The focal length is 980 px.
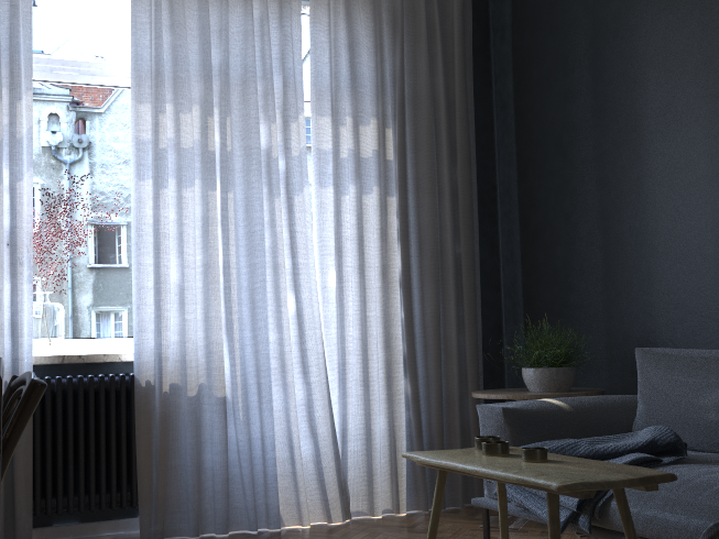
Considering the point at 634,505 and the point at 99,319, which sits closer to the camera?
the point at 634,505

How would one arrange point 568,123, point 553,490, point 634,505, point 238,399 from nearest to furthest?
point 553,490, point 634,505, point 238,399, point 568,123

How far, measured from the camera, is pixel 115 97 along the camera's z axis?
189 inches

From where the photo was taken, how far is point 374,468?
476 cm

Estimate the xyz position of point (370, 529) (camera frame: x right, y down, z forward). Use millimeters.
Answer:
(49, 1186, 4449)

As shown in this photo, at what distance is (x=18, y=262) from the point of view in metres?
4.14

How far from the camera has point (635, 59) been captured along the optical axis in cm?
443

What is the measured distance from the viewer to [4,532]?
13.4 ft

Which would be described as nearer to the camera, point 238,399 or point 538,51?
point 238,399

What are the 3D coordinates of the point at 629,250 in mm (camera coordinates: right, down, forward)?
(1225, -88, 4463)

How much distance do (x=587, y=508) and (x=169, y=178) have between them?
2405 mm

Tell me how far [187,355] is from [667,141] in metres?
2.32

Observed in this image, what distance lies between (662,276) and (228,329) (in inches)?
76.7

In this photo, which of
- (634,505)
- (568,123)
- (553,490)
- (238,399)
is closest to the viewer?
(553,490)

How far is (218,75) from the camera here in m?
4.63

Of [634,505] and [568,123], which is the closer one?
[634,505]

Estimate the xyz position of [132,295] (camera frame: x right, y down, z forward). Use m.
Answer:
(-1.03, 0.12, 4.39)

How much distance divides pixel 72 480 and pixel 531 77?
304cm

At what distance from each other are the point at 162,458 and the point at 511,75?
8.99ft

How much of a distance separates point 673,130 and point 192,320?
228 centimetres

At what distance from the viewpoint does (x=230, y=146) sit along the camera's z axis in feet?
15.0

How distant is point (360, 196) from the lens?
15.9 feet

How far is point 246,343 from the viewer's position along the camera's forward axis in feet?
15.0
